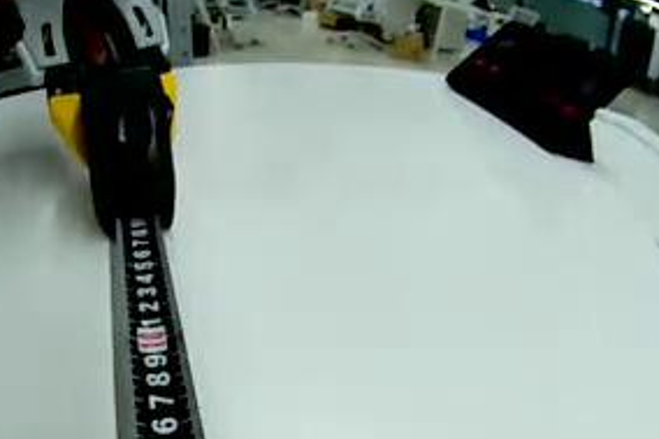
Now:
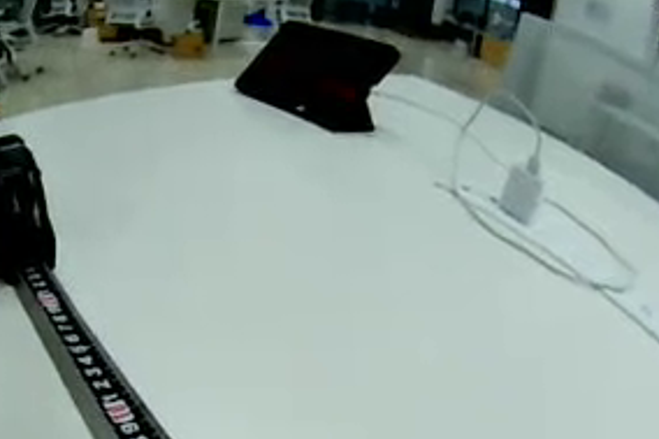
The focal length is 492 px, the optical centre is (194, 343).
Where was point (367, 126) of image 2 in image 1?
[586, 156]
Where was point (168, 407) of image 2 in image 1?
out of view
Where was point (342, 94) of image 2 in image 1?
[563, 110]
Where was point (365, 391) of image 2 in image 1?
out of view
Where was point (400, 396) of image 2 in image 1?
out of view
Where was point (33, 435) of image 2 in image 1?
out of view
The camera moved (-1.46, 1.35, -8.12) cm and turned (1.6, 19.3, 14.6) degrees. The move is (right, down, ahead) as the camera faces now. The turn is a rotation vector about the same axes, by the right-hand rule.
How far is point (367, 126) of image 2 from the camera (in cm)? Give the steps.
Match in image 1: (586, 156)
Lens distortion: too large to triangulate
Depth: about 54.8 cm
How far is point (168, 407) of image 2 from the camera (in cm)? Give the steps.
Match in image 1: out of view, so can't triangulate
Depth: about 23.7 cm
